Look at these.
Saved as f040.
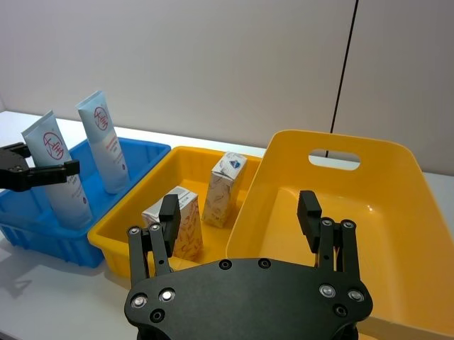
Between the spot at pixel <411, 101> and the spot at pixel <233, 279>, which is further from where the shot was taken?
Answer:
The spot at pixel <411, 101>
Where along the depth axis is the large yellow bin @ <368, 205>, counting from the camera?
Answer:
43.7 cm
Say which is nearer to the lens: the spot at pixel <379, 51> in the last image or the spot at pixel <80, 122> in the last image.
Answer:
The spot at pixel <379, 51> in the last image
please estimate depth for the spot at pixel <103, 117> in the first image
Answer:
41.2 cm
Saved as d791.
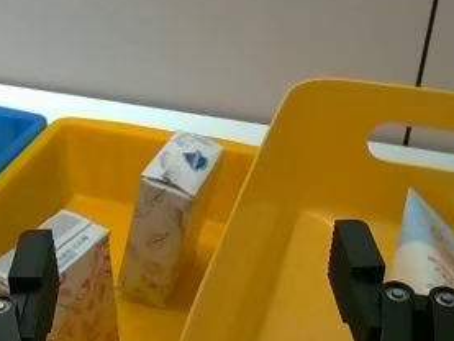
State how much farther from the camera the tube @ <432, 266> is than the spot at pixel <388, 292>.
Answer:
25.5 cm
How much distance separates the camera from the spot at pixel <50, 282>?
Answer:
16.8 cm
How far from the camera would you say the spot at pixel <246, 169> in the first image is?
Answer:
46.4 cm
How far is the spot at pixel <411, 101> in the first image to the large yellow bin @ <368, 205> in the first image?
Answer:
19.0 cm
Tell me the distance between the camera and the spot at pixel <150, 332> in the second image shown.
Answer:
40.3 cm
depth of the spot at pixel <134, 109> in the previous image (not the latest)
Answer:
67.4 cm
